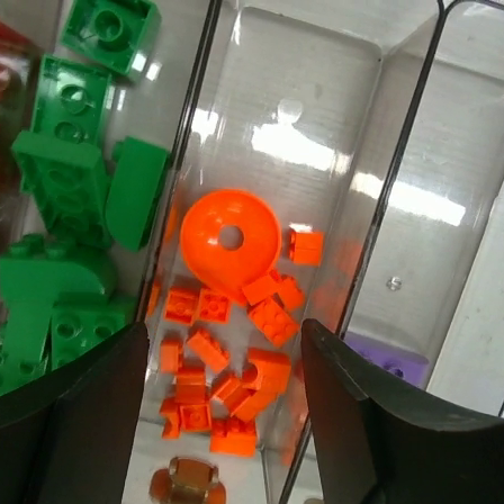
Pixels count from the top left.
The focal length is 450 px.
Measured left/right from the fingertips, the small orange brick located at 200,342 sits 15mm to the left.
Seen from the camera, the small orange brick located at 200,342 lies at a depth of 230mm.
